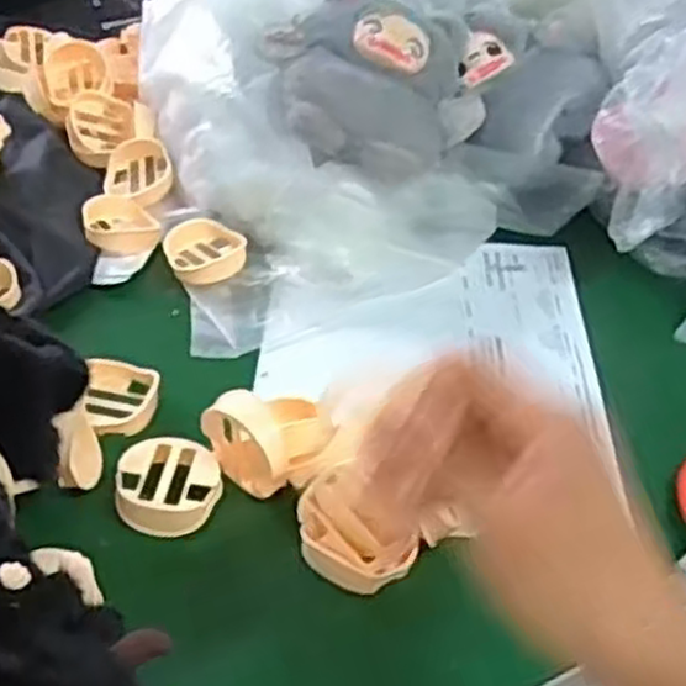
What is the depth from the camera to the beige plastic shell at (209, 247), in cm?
71.0
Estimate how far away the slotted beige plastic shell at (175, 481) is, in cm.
52.3
